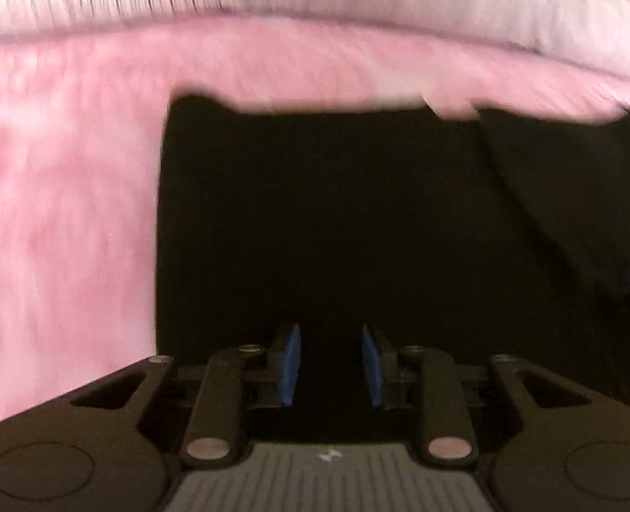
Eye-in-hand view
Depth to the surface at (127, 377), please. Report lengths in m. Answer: 0.082
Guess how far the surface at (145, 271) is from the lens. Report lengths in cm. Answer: 15.3
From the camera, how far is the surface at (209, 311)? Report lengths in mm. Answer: 132
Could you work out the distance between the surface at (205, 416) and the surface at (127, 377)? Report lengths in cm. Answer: 2.5
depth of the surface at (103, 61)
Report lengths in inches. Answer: 9.1
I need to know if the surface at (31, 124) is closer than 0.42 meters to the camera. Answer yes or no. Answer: Yes.
